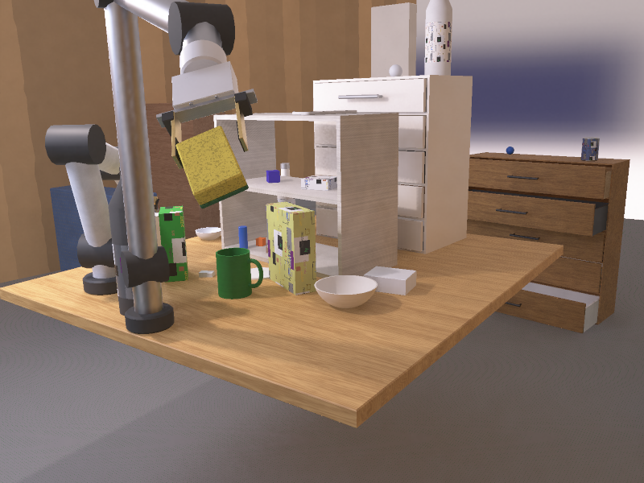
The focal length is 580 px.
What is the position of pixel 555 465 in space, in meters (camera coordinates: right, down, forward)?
(0.705, 0.676, 1.757)

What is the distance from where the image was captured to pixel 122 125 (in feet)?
3.462

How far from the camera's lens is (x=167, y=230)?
143.2 centimetres

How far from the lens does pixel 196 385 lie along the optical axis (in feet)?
7.538

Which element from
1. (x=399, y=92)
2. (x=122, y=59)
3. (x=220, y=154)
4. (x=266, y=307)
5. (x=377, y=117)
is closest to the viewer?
(x=220, y=154)

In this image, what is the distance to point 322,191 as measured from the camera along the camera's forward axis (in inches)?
59.48

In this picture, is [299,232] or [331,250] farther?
[331,250]

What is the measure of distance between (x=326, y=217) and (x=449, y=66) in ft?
1.933

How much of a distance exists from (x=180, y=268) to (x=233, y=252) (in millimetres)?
172

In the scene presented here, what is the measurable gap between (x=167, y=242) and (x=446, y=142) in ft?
2.710

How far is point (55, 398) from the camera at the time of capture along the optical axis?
222.7 centimetres

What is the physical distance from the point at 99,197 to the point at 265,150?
2.032 ft

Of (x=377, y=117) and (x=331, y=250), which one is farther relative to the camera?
(x=331, y=250)

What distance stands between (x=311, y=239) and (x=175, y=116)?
632 mm

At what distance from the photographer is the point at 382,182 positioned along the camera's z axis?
1470 millimetres

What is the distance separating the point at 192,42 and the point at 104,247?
2.369 feet

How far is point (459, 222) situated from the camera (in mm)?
1802

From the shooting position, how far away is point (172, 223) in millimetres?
1430

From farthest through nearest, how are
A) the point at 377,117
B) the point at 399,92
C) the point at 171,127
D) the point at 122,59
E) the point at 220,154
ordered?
1. the point at 399,92
2. the point at 377,117
3. the point at 122,59
4. the point at 171,127
5. the point at 220,154

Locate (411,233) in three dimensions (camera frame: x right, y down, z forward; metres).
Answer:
(0.258, -0.024, 1.674)

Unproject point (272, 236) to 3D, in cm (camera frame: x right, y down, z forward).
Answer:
(-12.0, -1.3, 141.5)

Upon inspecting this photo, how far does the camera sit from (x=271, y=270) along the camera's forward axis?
57.01 inches

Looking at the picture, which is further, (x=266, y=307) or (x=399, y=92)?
(x=399, y=92)
